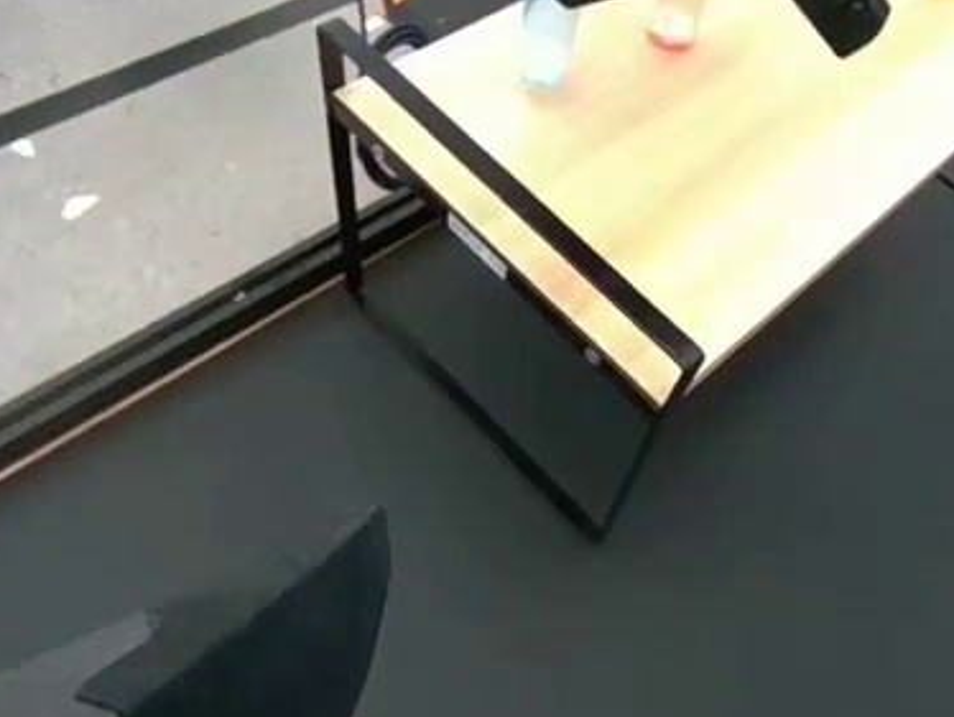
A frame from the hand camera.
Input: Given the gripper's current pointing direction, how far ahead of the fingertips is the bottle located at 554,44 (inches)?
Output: approx. 10.8 inches
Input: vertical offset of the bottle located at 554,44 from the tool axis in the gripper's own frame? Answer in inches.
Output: 3.1 inches up
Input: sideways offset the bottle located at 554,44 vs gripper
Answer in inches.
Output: 1.1 inches to the left
